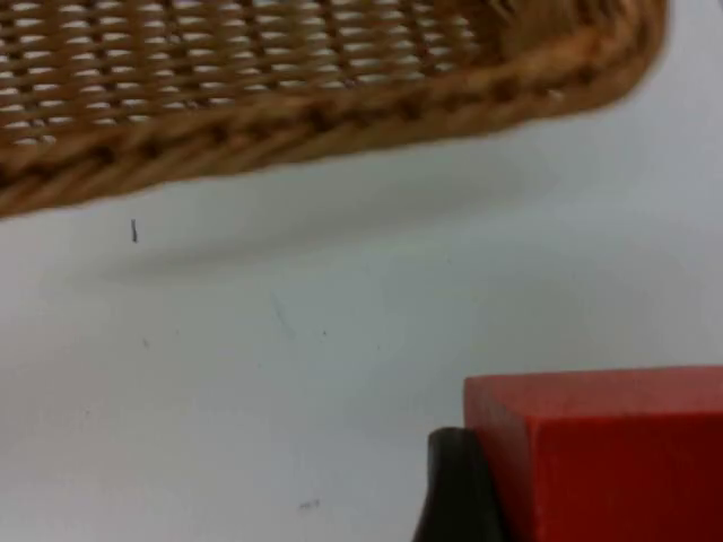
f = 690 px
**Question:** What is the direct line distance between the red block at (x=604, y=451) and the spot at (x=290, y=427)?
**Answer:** 0.33 m

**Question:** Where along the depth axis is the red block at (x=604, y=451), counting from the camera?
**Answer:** 0.08 m

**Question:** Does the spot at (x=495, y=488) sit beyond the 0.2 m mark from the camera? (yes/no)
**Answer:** No

